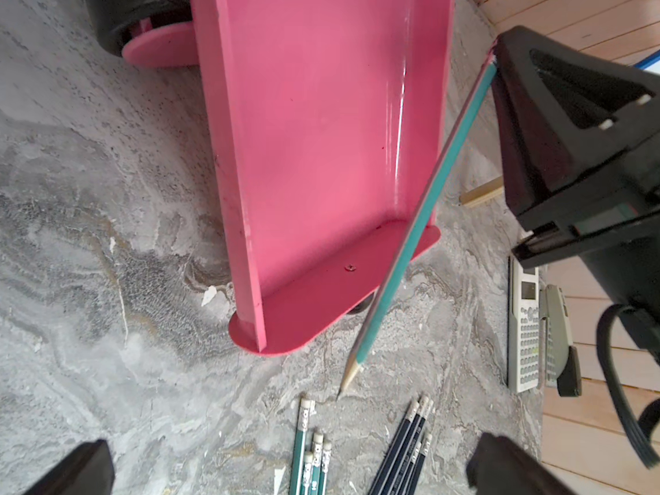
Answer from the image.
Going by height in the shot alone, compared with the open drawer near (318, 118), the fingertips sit lower.
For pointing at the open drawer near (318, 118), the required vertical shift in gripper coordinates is up.
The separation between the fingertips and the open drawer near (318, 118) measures 16.6 cm.
